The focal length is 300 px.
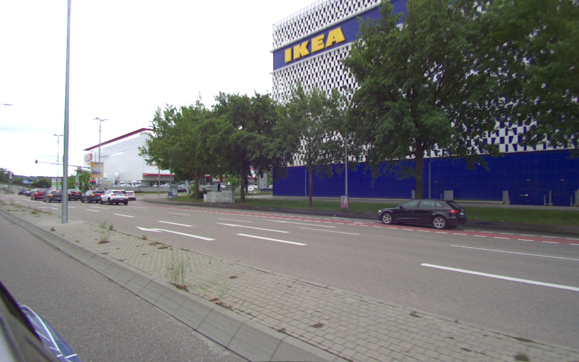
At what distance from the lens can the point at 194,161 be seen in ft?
131

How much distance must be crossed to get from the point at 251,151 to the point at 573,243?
2307 centimetres

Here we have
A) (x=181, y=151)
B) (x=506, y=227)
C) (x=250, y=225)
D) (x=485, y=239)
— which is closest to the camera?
(x=485, y=239)

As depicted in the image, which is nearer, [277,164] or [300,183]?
[277,164]

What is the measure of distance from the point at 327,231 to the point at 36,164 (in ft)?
181

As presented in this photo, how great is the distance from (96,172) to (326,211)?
47008 mm

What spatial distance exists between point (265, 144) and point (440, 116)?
15.8m

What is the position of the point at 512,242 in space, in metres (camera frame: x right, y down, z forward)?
(7.48, 2.01, 9.89)

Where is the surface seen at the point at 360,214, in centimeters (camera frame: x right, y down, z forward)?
(571, 253, 2285)

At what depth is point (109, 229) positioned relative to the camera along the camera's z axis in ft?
36.2

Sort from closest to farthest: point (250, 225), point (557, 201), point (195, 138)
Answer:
point (250, 225), point (557, 201), point (195, 138)

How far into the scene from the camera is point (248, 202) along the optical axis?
1466 inches

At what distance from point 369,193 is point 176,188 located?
33.0m

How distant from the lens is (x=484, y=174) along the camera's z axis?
3080cm

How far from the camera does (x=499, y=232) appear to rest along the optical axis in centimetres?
1327

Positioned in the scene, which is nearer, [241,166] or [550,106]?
[550,106]

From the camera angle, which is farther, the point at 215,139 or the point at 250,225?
the point at 215,139

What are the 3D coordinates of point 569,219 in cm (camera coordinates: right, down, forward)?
(1673, 223, 1769)

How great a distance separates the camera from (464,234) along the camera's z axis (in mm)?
12214

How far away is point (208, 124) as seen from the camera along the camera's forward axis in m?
30.0

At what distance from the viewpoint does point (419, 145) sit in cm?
2169

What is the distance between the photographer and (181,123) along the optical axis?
1666 inches

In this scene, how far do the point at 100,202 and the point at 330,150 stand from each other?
2596cm
